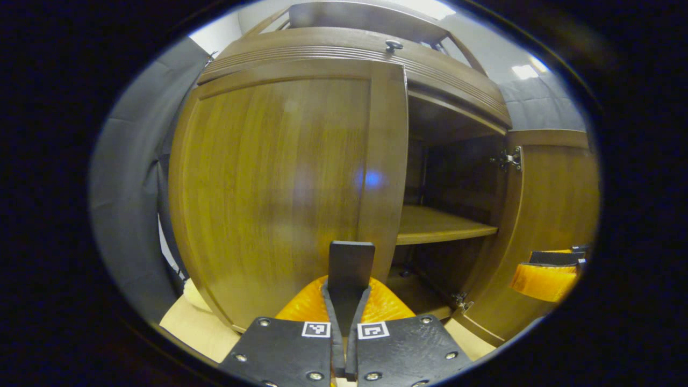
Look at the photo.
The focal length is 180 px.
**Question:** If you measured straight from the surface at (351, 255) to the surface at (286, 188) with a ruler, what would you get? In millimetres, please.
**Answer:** 83mm.

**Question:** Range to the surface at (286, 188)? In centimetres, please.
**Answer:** 14.2cm.

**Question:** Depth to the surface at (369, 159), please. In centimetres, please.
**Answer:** 13.6cm.

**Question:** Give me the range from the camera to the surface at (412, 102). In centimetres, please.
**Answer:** 20.7cm.

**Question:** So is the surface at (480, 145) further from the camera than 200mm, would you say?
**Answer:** Yes.

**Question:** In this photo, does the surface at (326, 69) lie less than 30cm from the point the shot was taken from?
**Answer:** Yes.

